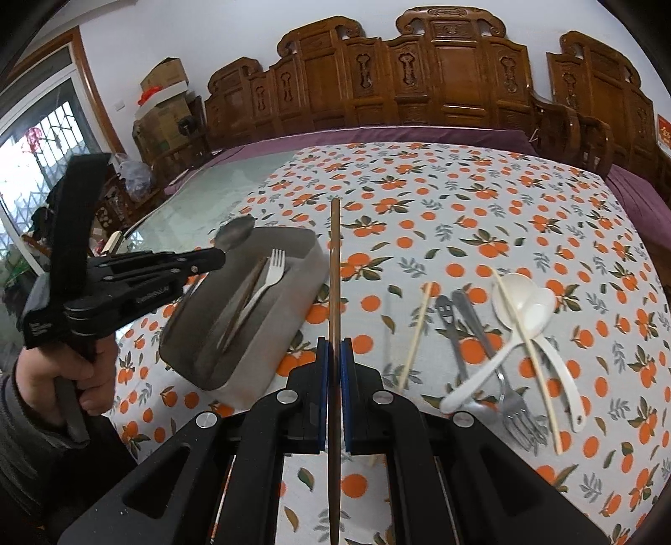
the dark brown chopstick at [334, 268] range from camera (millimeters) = 148
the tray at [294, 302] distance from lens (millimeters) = 256
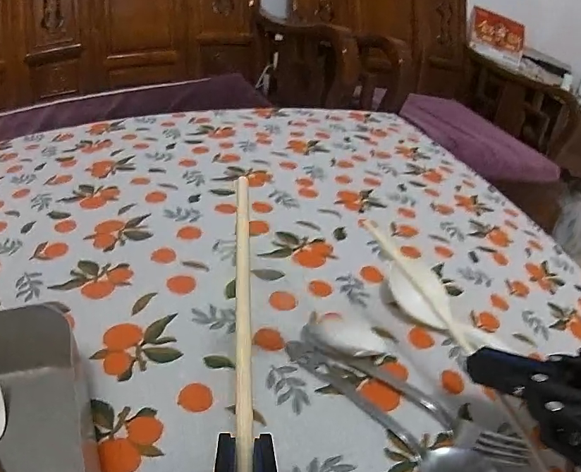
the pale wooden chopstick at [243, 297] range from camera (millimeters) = 174
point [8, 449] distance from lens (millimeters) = 183
